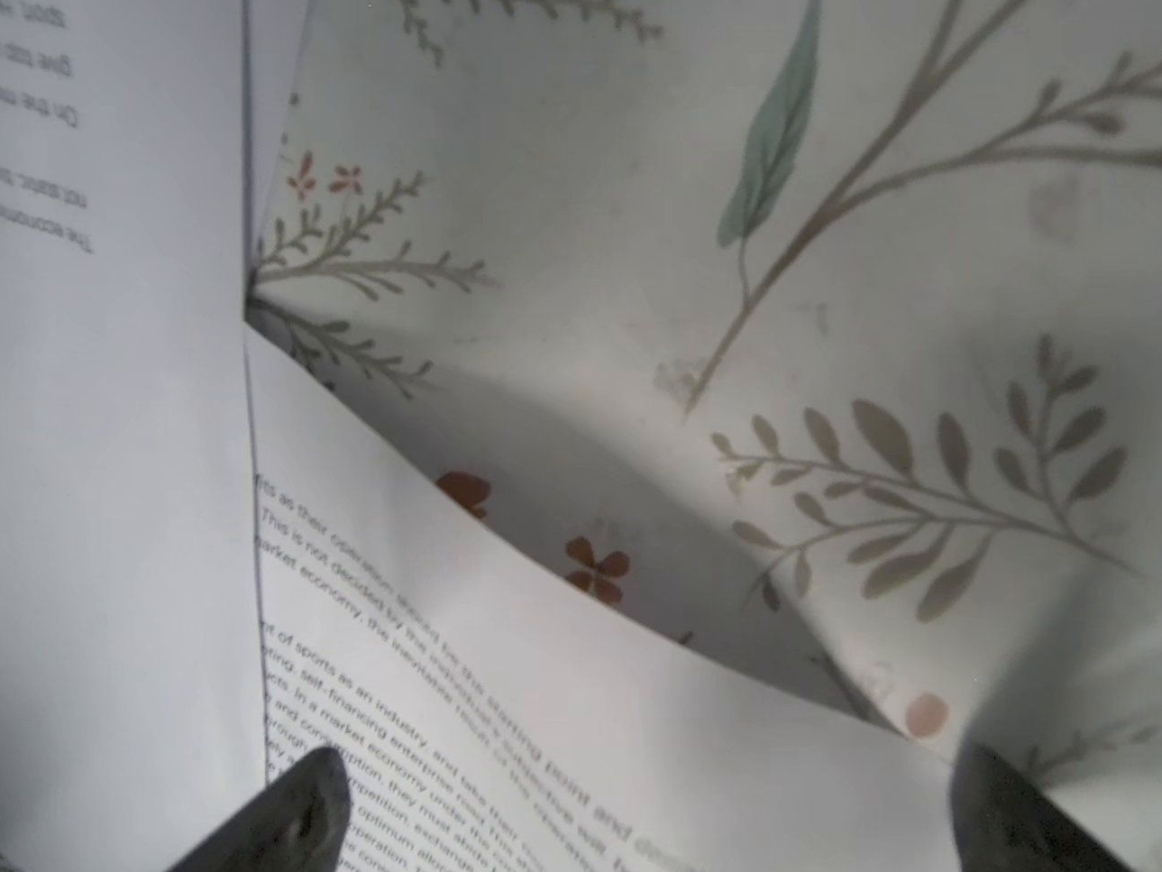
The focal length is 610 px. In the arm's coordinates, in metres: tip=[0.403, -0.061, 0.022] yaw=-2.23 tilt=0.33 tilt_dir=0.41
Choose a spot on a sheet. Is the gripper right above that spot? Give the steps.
Sheet: pixel (614, 754)
Going straight down, the gripper lands at: (670, 716)
Gap right in the image ~ -0.011 m
Gap up in the image ~ -0.011 m
Image right, in the arm's axes = (cos(yaw), sin(yaw)) = (cos(-2.23), sin(-2.23)) = (-0.612, -0.790)
Image up, in the arm's axes = (-sin(yaw), cos(yaw)) = (0.790, -0.612)
Move = gap right * image right + gap up * image up = -0.011 * (-0.612, -0.790) + (-0.011) * (0.790, -0.612) = (-0.002, 0.015) m
Target = tip + move = (0.403, -0.061) + (-0.002, 0.015) = (0.401, -0.046) m
Distance to move = sqrt((-0.002)**2 + 0.015**2) = 0.015 m
Lined up (within 0.02 m)? 0.015 < 0.02, so yes
